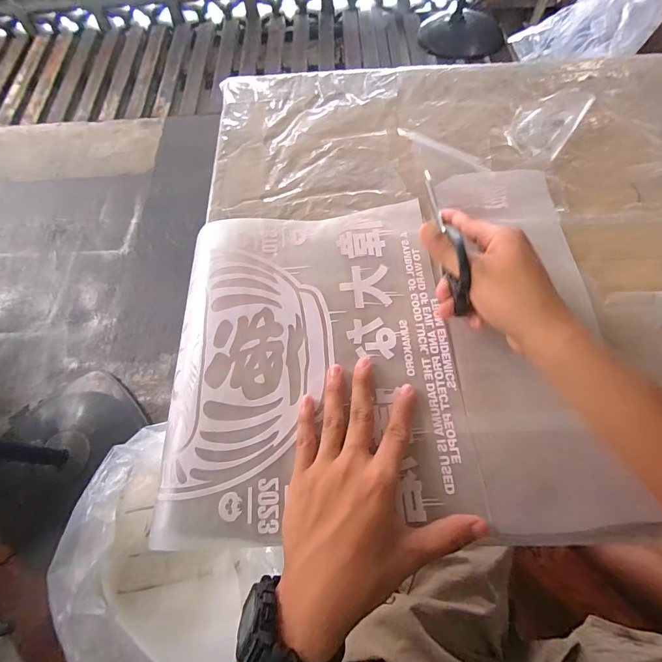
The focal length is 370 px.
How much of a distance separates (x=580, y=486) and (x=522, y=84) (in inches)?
18.74

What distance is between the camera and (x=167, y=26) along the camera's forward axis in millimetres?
1958

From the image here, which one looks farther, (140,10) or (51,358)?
(140,10)

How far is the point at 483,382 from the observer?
1.039 ft

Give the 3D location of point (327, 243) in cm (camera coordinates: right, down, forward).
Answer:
(-0.4, -9.2, 37.9)

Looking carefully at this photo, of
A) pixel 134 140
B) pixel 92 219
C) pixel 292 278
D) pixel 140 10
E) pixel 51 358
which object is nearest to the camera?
pixel 292 278

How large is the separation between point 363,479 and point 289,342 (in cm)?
13.6

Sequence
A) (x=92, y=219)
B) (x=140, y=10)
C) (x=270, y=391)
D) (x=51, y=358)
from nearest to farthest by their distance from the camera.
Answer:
1. (x=270, y=391)
2. (x=51, y=358)
3. (x=92, y=219)
4. (x=140, y=10)

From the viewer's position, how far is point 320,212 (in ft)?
1.299

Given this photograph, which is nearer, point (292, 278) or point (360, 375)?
point (360, 375)

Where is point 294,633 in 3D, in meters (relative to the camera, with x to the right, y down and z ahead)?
(-0.022, 0.179, 0.228)

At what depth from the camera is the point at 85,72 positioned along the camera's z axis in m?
1.839

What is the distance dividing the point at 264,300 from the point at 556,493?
28.6 centimetres

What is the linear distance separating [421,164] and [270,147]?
181mm

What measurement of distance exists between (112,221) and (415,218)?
1458 mm

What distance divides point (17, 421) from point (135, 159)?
1.122m

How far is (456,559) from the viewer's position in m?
0.451

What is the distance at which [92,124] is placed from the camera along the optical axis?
162.3 cm

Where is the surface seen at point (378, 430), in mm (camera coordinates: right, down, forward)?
(39, 81, 309)

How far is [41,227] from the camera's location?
1403 millimetres

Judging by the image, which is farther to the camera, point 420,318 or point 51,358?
point 51,358

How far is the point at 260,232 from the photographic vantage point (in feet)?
1.278

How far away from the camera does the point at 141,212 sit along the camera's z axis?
144.4 centimetres
